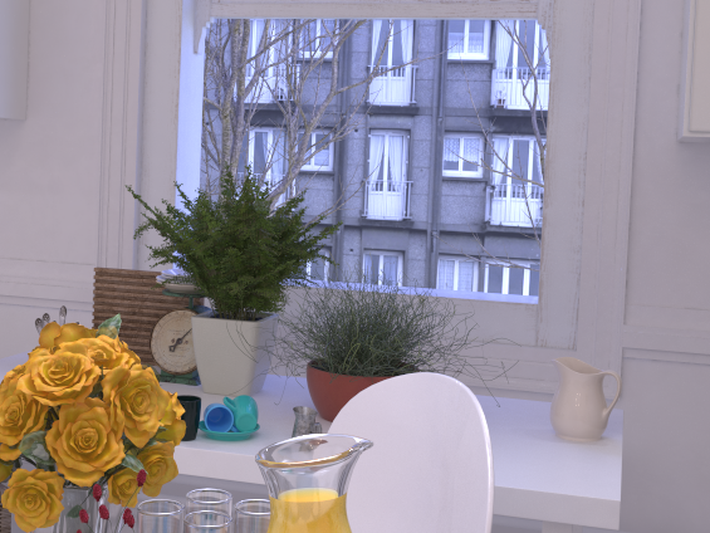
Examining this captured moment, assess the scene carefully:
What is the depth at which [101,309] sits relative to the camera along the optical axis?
2836 mm

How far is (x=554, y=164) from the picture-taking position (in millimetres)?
2875

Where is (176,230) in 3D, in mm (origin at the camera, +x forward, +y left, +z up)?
(2409, 388, 78)

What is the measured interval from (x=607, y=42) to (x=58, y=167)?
1.56 metres

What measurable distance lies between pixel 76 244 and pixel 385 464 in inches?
67.2

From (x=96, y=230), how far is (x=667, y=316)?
1568 mm

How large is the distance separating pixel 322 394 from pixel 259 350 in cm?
25

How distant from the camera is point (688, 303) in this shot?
110 inches

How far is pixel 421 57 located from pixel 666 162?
11.9ft

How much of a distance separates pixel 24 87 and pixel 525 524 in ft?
6.01

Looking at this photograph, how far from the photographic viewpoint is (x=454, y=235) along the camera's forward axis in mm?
6285

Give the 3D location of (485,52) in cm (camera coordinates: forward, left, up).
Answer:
(616, -72, 119)

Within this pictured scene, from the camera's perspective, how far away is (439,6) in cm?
301

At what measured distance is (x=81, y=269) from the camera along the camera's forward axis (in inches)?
125

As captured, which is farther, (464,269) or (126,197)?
(464,269)

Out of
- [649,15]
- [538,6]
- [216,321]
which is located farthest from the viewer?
[538,6]

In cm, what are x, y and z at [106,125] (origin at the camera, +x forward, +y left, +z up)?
(311, 71, 40)

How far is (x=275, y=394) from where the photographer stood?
2541mm

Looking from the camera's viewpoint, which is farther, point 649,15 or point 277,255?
point 649,15

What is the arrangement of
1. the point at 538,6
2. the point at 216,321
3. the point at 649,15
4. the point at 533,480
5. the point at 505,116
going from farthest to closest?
1. the point at 505,116
2. the point at 538,6
3. the point at 649,15
4. the point at 216,321
5. the point at 533,480

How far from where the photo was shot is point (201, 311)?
2.67 m

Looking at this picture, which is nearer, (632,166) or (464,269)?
(632,166)

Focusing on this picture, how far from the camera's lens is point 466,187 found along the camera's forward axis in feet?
20.5
